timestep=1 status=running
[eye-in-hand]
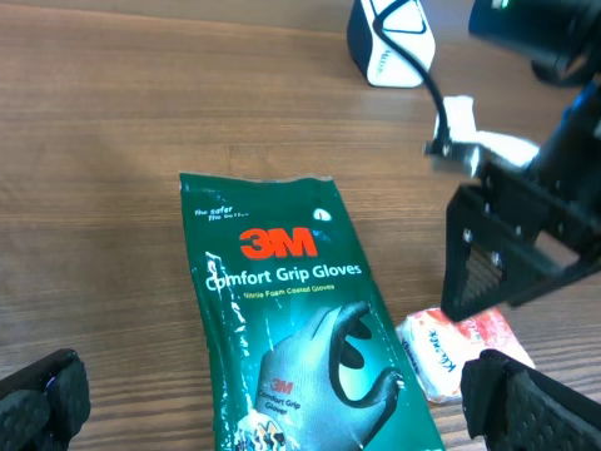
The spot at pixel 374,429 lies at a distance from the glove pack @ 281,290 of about 10 cm.
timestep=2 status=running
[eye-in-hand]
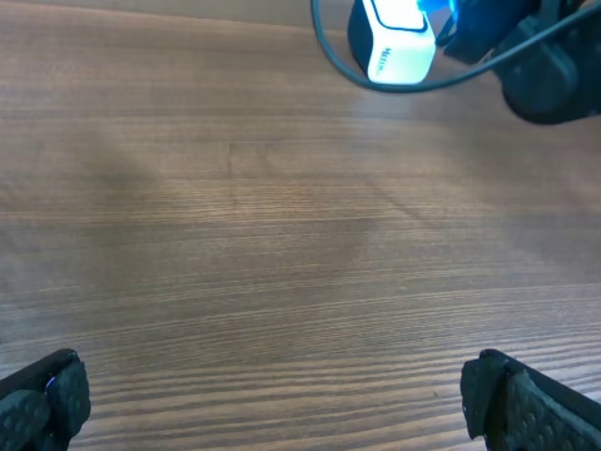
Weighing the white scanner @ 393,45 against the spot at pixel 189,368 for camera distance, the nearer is the spot at pixel 189,368.
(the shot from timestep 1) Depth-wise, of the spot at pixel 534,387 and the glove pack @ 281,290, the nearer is the spot at pixel 534,387.
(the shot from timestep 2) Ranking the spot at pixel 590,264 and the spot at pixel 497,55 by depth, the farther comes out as the spot at pixel 590,264.
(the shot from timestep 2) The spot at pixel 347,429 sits 24 cm from the camera.
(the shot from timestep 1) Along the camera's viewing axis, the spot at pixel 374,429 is 23 cm out.
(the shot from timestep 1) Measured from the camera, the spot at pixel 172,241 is 30 cm away.
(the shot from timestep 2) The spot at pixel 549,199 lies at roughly 44 cm from the camera.
